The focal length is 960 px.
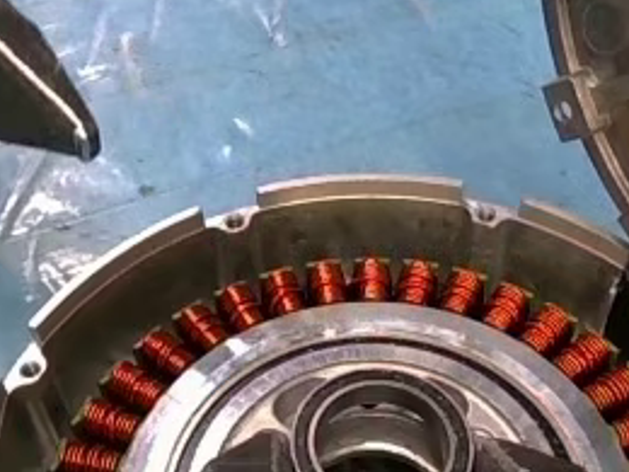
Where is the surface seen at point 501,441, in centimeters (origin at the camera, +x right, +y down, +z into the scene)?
(2.0, 2.2, 10.0)

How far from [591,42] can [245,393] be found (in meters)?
0.06

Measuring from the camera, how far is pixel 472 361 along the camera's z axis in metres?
0.11

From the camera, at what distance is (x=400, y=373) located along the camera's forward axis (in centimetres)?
11.0

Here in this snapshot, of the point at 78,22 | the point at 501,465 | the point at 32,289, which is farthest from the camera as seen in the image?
the point at 78,22

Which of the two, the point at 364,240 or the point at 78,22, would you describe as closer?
the point at 364,240

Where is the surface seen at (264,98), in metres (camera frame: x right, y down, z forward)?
(-0.010, -0.028, 0.201)

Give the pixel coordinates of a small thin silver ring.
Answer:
(381,390)

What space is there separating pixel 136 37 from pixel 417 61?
62 mm

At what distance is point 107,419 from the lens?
4.52 inches

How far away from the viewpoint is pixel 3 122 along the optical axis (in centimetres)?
14.3

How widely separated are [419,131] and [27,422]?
105 millimetres

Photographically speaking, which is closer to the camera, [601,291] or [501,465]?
[501,465]

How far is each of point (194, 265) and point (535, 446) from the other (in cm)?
5.2

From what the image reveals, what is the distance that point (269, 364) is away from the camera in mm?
114

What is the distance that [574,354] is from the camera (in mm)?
115

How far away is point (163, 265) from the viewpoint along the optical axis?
128 millimetres

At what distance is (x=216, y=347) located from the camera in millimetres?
116
